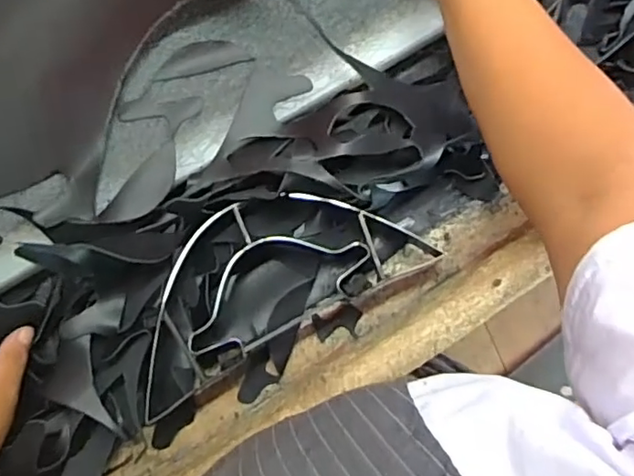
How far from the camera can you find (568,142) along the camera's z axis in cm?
38.4

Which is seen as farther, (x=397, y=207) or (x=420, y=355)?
(x=397, y=207)

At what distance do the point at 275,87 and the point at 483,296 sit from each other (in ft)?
0.802

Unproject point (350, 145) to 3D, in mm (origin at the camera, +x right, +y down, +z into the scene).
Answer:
(27, -73, 476)

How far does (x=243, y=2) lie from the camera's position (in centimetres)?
50.5

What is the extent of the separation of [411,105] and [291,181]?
12.5cm

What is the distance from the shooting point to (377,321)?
0.511m

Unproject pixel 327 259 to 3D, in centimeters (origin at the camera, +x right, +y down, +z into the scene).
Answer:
(0.9, 1.8, 51.4)

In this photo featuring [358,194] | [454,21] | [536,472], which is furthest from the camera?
[358,194]

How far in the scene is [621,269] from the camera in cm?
30.0

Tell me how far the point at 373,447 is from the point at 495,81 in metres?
0.266

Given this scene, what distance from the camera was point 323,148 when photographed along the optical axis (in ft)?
1.563

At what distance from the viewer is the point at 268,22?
50.5 cm

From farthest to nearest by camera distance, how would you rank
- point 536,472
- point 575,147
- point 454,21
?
point 454,21 > point 575,147 > point 536,472

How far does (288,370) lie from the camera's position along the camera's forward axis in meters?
0.500

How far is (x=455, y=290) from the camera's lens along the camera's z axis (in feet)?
1.630

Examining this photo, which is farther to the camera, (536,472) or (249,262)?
(249,262)

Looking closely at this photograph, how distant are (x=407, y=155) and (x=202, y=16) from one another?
209 millimetres

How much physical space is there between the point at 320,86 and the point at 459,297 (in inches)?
8.34

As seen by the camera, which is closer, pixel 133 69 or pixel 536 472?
pixel 536 472

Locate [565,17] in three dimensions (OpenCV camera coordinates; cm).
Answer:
(21.3, -18.9, 50.9)

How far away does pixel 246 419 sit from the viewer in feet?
1.619

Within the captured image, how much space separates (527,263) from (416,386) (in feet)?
0.749
